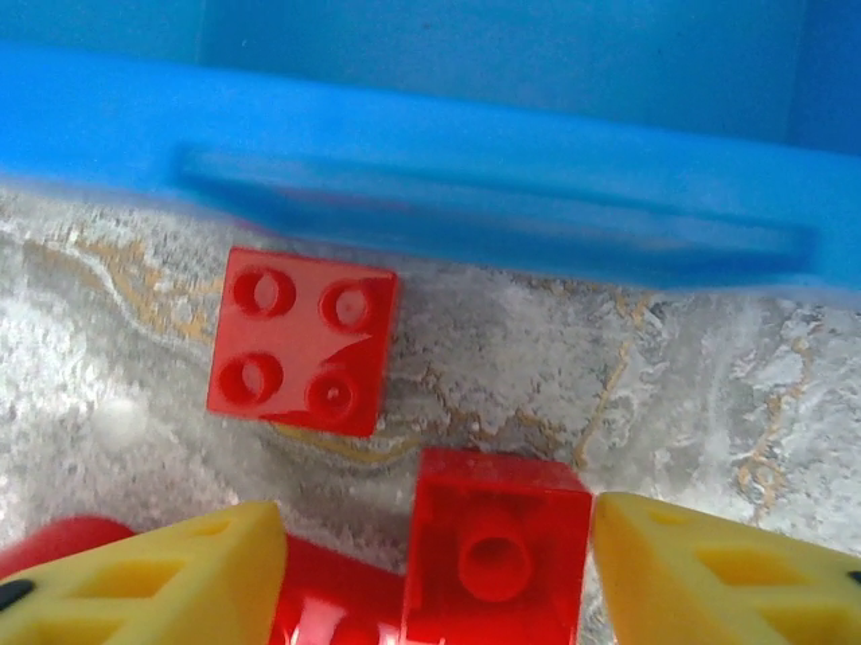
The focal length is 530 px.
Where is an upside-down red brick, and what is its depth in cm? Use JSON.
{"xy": [498, 552], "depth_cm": 9.6}
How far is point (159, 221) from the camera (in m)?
0.11
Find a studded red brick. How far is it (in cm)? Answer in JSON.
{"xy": [303, 335], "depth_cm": 9.5}
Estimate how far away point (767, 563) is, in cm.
6.9
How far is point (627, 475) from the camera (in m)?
0.12
